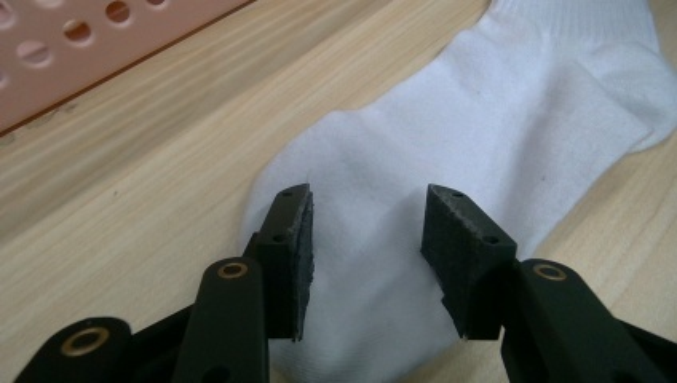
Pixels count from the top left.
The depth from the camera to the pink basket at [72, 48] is 12.1 cm.
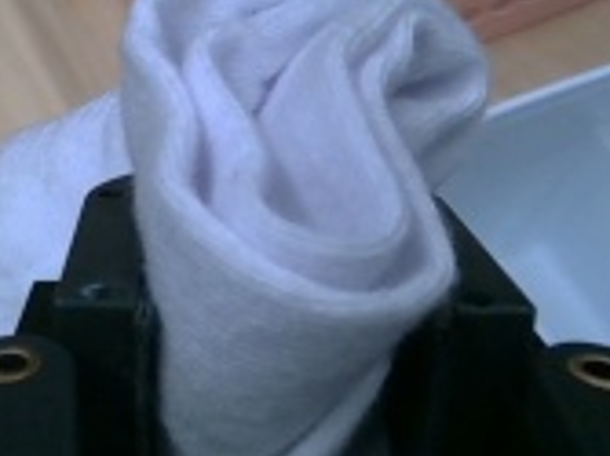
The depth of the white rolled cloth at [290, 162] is 8.2 cm.
